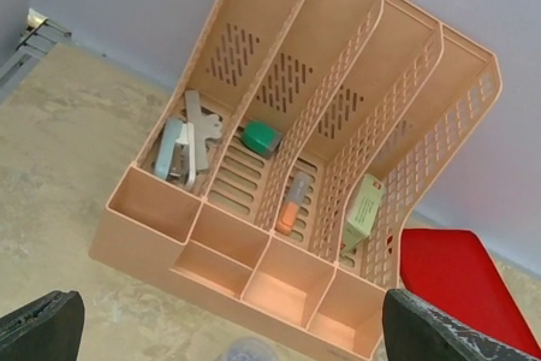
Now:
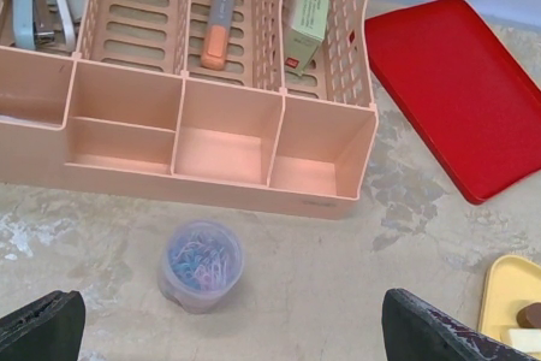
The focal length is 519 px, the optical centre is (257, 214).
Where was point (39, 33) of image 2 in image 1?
[171, 173]
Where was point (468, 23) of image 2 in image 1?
[476, 253]
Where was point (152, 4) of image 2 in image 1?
[248, 174]
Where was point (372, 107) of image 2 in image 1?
hidden
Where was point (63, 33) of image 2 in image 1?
[186, 177]
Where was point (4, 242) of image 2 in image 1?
[104, 312]
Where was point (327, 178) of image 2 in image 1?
[348, 339]
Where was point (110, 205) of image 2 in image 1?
[185, 309]
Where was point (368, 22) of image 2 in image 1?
[403, 232]
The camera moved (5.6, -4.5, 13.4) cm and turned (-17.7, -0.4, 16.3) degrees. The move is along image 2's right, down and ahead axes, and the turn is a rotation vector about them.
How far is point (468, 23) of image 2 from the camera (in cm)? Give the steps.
In image 1: (476, 253)
Lens distortion: small
Corrected for the turn = (476, 253) rotated by (17.7, 0.4, -16.3) degrees = (469, 25)
Disparity in y = 25 - 23 = 2 px, too small to triangulate
Estimated depth ≈ 66.2 cm
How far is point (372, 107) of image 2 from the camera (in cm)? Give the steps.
In image 1: hidden, so can't triangulate
Estimated depth ≈ 43.4 cm
